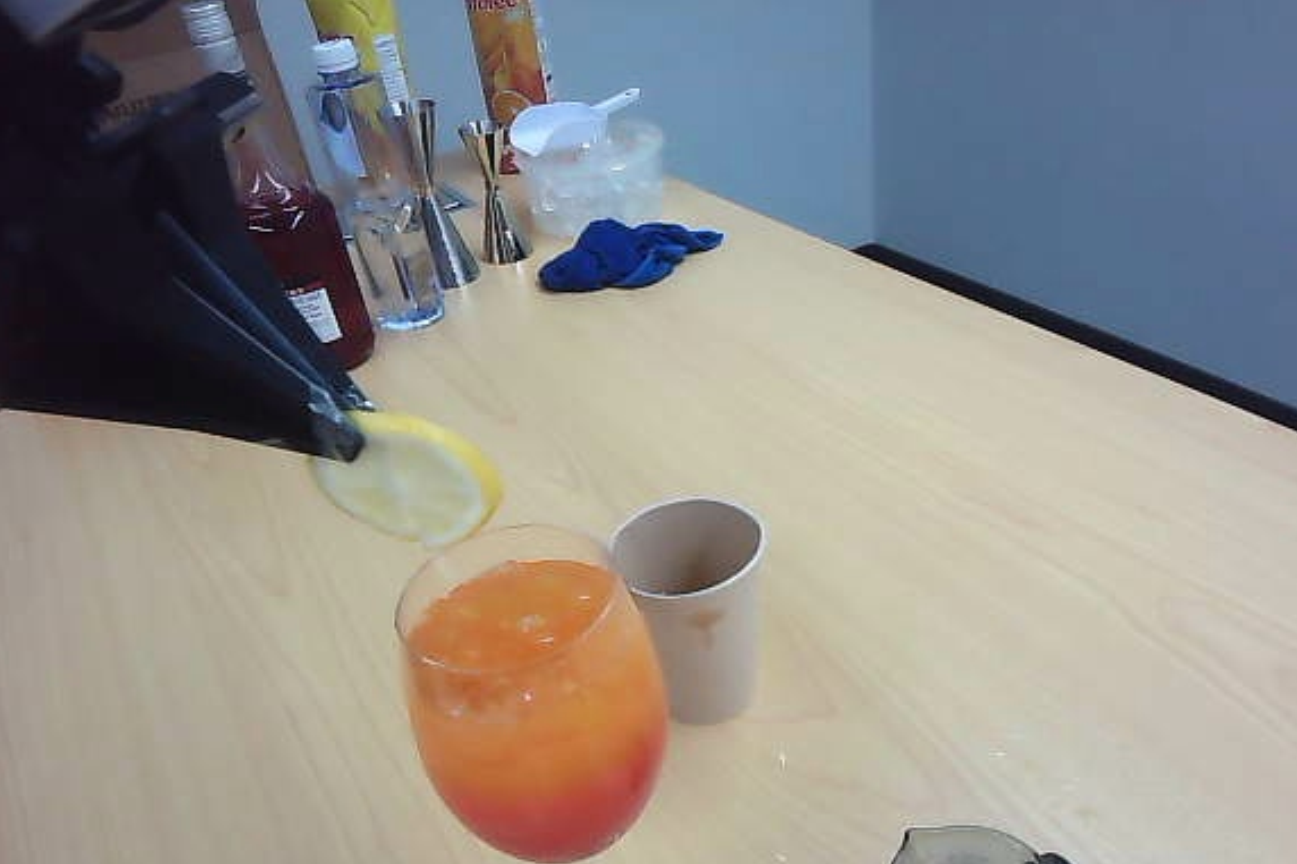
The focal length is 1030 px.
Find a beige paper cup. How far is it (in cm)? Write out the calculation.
Pixel: (690, 552)
Edges: (672, 500), (749, 701)
Size in the image = √((749 − 672)² + (701 − 500)²) = 215 px
True size ≈ 10.7 cm
Distance from the camera = focal length × true size ÷ size in the image = 1030 × 10.7 ÷ 215 = 51.3 cm
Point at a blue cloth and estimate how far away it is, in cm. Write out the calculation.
Pixel: (620, 257)
Edges: (557, 257), (715, 245)
Size in the image = √((715 − 557)² + (257 − 245)²) = 158 px
True size ≈ 15.5 cm
Distance from the camera = focal length × true size ÷ size in the image = 1030 × 15.5 ÷ 158 = 101.0 cm
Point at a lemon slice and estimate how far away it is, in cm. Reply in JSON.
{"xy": [422, 484], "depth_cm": 27.9}
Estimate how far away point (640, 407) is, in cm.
77.8
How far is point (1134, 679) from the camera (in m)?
0.502
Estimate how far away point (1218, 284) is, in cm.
181.9
